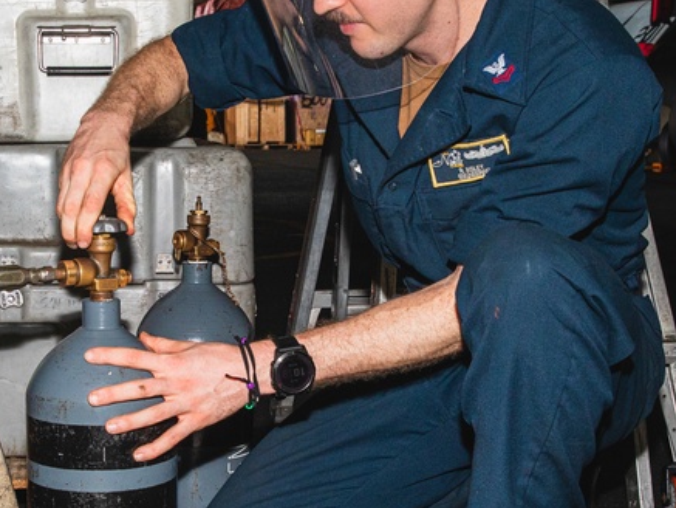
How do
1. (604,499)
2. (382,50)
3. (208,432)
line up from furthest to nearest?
(604,499), (208,432), (382,50)

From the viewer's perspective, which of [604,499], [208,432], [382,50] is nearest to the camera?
[382,50]

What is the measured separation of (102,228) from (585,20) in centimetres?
92

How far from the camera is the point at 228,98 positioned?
2429mm

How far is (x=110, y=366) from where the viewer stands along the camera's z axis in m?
1.76

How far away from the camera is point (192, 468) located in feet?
7.50

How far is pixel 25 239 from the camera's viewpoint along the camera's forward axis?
254 cm

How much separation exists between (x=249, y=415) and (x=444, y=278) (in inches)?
25.3

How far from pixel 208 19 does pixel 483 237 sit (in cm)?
87

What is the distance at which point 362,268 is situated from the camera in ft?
19.6

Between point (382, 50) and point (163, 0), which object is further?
point (163, 0)

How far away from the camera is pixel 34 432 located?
178 cm

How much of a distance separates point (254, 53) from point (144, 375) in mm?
853

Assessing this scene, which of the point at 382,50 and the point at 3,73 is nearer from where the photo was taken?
the point at 382,50

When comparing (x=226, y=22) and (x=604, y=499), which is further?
(x=604, y=499)

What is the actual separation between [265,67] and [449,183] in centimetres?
55

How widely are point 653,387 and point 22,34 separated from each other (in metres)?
1.61

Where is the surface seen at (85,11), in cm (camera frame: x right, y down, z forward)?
(-61, -59, 260)

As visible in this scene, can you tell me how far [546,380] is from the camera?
5.70 feet

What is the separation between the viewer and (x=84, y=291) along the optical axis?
2472 mm

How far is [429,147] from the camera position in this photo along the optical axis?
2020mm

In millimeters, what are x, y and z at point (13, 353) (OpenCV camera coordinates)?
(-781, 241, 2572)

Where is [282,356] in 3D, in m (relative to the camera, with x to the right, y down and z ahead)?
(-0.09, 0.16, 1.69)
